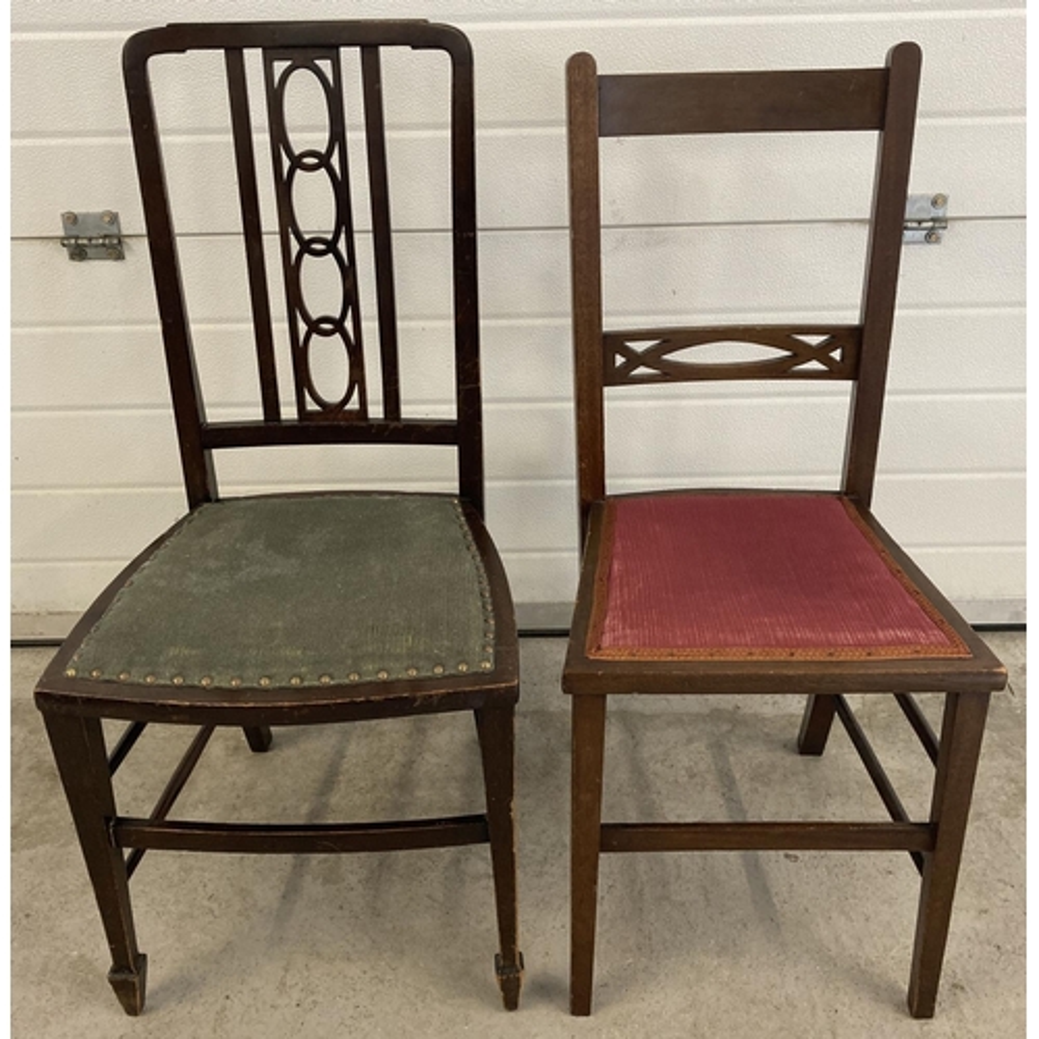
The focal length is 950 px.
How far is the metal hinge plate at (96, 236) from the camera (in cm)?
176.4
